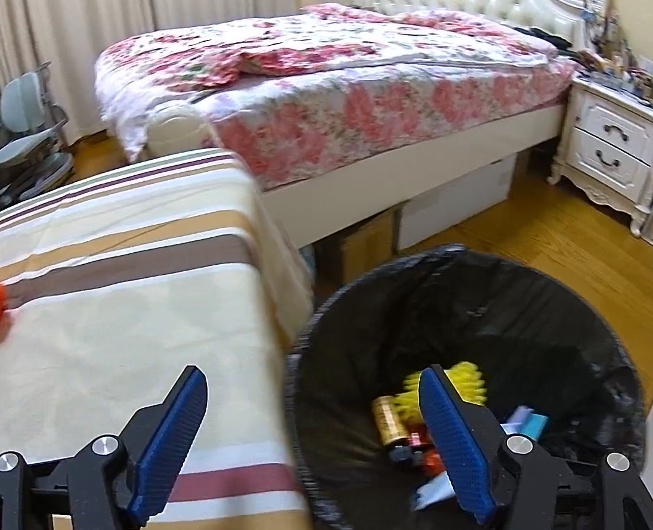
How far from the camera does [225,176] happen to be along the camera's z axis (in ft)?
1.003

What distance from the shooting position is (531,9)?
140.2cm

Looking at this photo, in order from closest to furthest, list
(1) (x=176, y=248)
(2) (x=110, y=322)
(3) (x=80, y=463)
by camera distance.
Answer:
(3) (x=80, y=463) → (2) (x=110, y=322) → (1) (x=176, y=248)

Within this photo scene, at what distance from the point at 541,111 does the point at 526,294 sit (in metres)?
1.275

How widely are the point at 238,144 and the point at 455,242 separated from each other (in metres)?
0.868

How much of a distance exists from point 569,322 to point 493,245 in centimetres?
101.1

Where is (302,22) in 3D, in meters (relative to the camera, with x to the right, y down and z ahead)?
(-0.133, -1.460, 1.860)

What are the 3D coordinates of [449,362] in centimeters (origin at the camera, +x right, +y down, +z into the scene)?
(11.8, 9.3, 33.1)

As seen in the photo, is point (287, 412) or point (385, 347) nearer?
point (287, 412)

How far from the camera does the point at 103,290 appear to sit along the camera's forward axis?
0.653 feet

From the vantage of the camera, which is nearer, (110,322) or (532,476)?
(532,476)

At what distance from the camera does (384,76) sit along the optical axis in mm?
710

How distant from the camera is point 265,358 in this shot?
0.563 ft

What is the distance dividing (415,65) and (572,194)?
119.9 cm

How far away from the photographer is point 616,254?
114.1cm

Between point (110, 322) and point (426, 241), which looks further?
point (426, 241)

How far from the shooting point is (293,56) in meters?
0.683

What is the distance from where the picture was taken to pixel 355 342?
0.303m

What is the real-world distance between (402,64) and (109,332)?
0.831 m

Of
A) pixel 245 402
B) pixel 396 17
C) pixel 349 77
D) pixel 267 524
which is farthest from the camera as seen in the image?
pixel 396 17

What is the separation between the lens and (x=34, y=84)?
152.1 centimetres

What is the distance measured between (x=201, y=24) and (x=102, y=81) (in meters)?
1.681

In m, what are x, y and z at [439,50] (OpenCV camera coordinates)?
(0.315, -0.595, 0.860)
